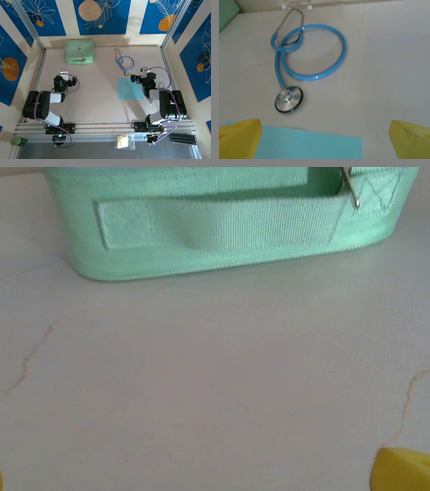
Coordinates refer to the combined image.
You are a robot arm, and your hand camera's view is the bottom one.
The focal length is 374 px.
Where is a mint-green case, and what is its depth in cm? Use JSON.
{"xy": [224, 207], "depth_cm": 20.9}
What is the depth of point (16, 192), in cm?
35.9
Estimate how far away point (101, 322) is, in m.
0.236
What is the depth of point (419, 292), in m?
0.238
